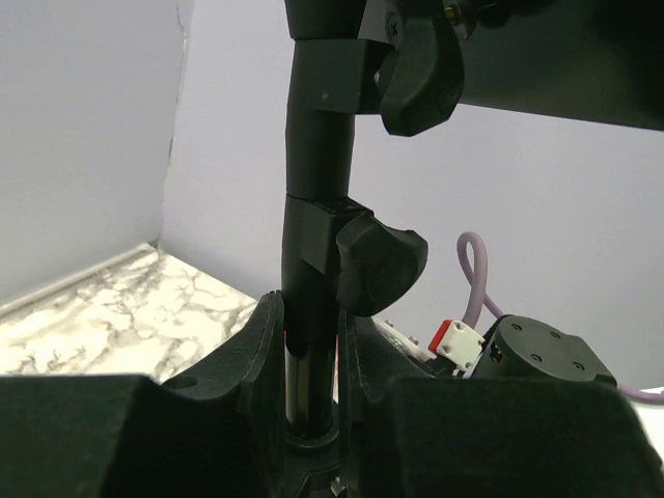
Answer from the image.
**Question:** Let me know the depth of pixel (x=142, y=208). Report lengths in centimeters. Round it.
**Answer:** 75 centimeters.

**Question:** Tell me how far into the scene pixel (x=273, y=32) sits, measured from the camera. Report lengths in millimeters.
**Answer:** 609 millimeters or so.

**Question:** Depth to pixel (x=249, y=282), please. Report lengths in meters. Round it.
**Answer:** Its depth is about 0.79 meters.

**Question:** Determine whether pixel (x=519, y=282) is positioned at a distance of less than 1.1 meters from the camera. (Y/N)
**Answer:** Y.

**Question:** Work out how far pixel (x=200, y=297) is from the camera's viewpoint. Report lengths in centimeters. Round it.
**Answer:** It's roughly 71 centimeters from the lens.

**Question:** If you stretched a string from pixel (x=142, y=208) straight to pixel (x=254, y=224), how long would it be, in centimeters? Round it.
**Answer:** ~21 centimeters

